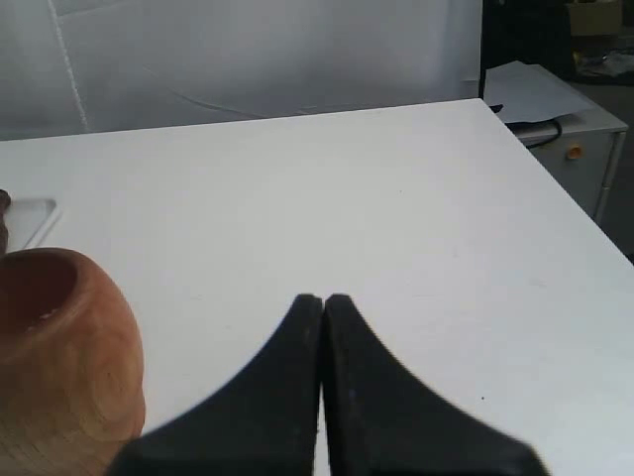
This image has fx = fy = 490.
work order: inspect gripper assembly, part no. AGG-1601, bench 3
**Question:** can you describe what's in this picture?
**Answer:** a dark gripper reaches over a mostly empty white table with a rounded brown vessel on the left and a grey cabinet in the background.

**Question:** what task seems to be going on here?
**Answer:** unclear, maybe handling tabletop items

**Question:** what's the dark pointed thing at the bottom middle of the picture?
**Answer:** the robot's gripper

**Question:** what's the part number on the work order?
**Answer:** the part number is AGG-1601.

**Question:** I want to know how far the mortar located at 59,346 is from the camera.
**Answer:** Approximately 22.3 cm

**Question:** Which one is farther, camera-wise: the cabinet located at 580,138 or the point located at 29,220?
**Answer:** The cabinet

